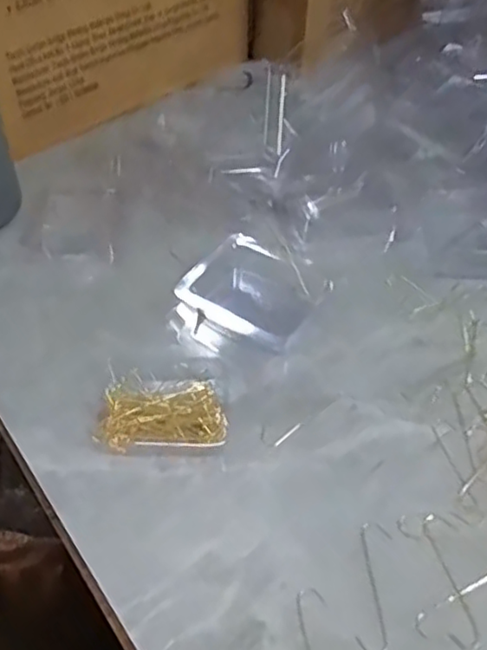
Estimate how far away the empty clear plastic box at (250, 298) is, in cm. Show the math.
Edge pixels: (196, 263), (294, 332)
Actual size ~ 8.0 cm
Apparent size = sqrt((294 - 196)**2 + (332 - 263)**2) = 120 px
Focal length ~ 640 px
Depth = focal length * actual size / apparent size = 640 * 8.0 / 120 = 42.7 cm
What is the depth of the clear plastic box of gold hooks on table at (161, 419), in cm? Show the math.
Edge pixels: (97, 420), (227, 420)
Actual size ~ 7.5 cm
Apparent size = 227 - 97 = 130 px
Depth = focal length * actual size / apparent size = 640 * 7.5 / 130 = 36.9 cm
